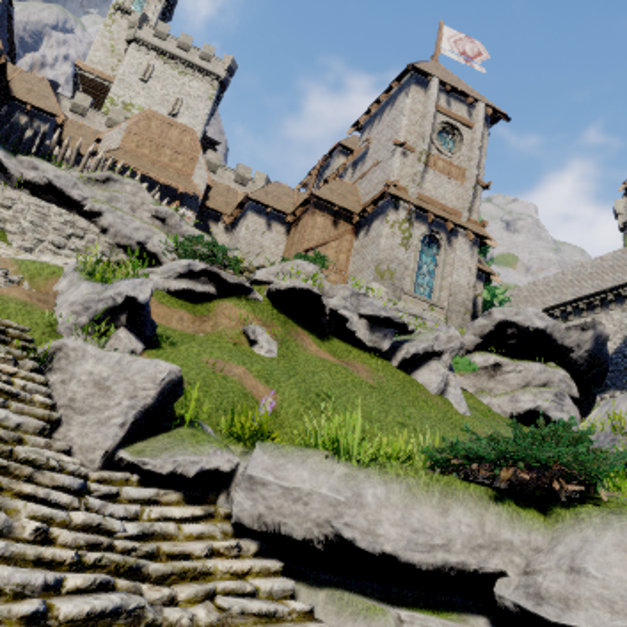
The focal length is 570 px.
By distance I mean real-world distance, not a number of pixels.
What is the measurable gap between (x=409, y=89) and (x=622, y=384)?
20957 mm

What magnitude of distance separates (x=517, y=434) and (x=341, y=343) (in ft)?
36.9

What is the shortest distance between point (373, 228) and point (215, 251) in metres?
16.6

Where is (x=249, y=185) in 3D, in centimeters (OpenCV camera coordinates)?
(-607, -1179, 5114)

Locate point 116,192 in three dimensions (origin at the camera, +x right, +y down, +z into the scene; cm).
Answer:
(-808, -495, 2217)

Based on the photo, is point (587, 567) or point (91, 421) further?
point (91, 421)

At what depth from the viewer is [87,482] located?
6707 mm

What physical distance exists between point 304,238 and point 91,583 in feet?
89.3

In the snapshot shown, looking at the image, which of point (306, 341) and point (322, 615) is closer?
point (322, 615)

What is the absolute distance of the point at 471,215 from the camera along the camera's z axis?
33.4m

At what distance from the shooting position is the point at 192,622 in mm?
5665

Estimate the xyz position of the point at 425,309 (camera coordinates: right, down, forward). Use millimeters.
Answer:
(5157, -250, 27869)

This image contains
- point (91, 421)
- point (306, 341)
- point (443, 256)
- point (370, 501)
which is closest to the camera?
point (370, 501)

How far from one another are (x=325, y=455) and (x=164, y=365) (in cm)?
275

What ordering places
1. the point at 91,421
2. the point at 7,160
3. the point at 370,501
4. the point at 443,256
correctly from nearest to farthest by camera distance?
the point at 370,501, the point at 91,421, the point at 7,160, the point at 443,256

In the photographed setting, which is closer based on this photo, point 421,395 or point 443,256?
point 421,395

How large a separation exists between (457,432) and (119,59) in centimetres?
5646

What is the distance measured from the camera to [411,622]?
6736mm

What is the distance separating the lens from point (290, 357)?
15.3 metres

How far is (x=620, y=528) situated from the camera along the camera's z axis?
6348 millimetres

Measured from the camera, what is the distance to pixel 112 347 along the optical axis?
36.0ft

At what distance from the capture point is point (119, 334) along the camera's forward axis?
1118 centimetres

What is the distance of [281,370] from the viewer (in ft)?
46.1
